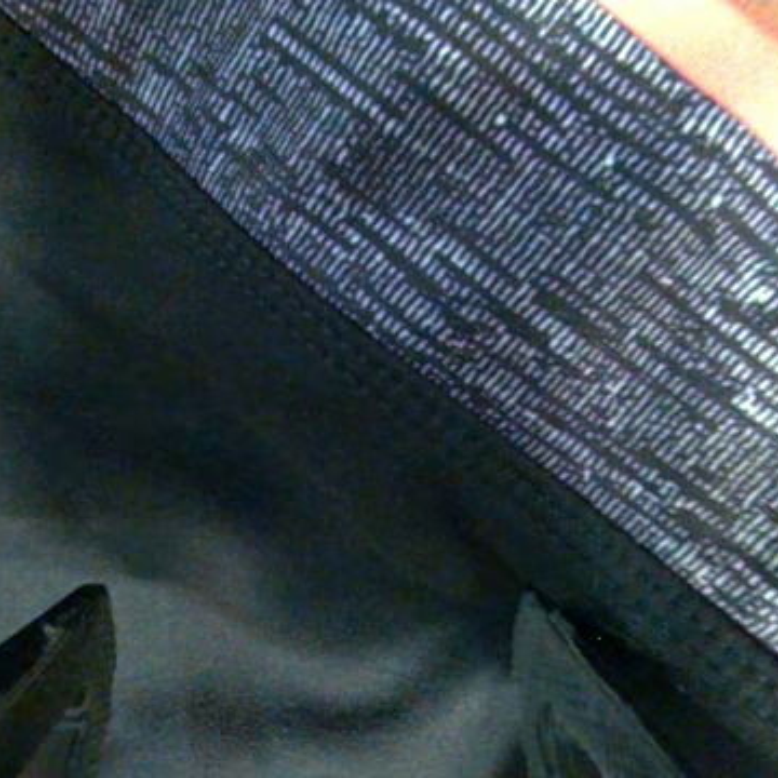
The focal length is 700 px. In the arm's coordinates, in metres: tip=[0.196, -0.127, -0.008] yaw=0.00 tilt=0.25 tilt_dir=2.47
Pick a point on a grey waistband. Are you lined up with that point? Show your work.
Grey waistband: at (608, 282)
Going straight down, the gripper lands at: (331, 597)
Offset right in the picture ≈ 0.034 m
Offset up in the picture ≈ 0.049 m
Picture right, in the arm's axes = (cos(yaw), sin(yaw)) = (cos(0.00), sin(0.00)) = (1.000, 0.000)
Picture up, in the arm's axes = (-sin(yaw), cos(yaw)) = (0.000, 1.000)
Move = offset right × picture right + offset up × picture up = 0.034 × (1.000, 0.000) + 0.049 × (0.000, 1.000) = (0.034, 0.049) m
Goal = tip + move = (0.196, -0.127) + (0.034, 0.049) = (0.230, -0.078) m
Distance to move = √(0.034² + 0.049²) = 0.060 m
Lined up (within 0.02 m)? 0.060 ≥ 0.02, so no
